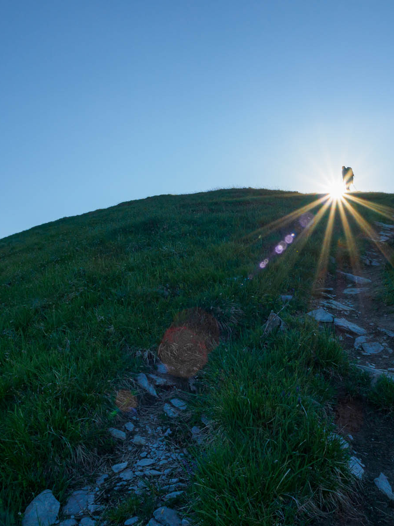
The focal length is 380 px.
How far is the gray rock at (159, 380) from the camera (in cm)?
460.9
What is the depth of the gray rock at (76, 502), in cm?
298.2
